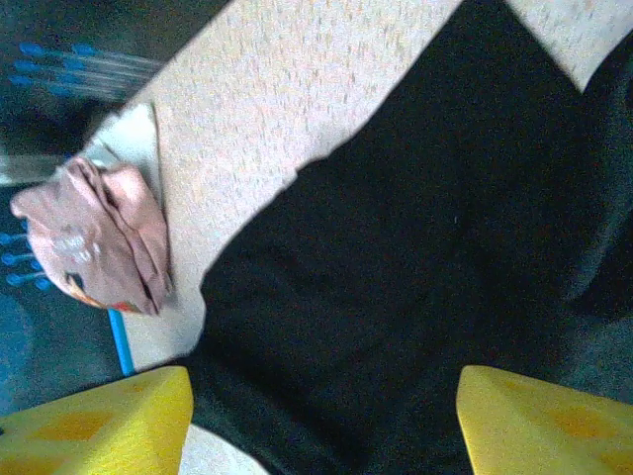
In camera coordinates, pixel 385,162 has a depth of 10.1 inches.
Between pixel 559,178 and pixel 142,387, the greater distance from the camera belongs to pixel 559,178.
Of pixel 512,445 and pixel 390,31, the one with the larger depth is pixel 390,31.
